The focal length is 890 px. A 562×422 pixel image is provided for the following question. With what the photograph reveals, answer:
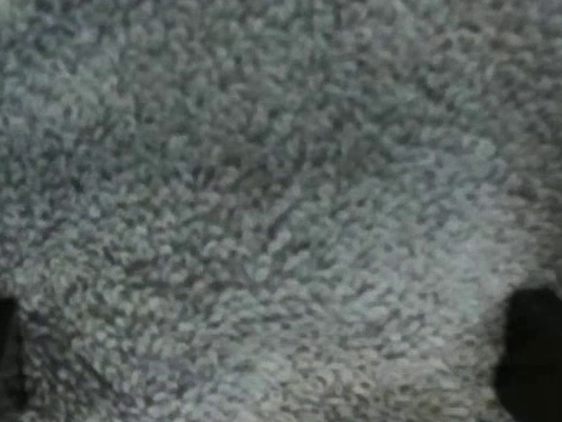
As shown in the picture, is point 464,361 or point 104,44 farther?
point 464,361

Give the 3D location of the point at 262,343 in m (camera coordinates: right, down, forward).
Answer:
(-0.004, 0.025, 0.166)

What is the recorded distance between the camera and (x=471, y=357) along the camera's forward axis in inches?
6.92

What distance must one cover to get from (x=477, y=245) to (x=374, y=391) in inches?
1.30

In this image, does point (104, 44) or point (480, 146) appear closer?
point (104, 44)

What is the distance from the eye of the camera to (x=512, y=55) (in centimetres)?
16.0

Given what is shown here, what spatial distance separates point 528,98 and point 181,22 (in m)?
0.061

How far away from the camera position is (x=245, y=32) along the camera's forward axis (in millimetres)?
149

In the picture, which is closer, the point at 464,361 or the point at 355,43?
the point at 355,43

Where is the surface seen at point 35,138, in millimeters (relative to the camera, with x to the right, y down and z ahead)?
(-41, -12, 147)

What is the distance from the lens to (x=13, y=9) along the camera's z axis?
139 millimetres

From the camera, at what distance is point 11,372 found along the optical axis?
13.4 centimetres

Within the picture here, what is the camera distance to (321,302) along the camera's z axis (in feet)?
0.544

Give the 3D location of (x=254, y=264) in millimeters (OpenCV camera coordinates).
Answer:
(-5, 10, 162)

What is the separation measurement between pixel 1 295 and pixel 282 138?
0.187ft

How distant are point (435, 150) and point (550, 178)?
0.072 ft

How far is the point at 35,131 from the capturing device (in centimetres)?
14.6

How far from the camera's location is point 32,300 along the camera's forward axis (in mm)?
155

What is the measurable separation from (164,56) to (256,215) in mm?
33

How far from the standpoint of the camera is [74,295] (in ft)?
0.514
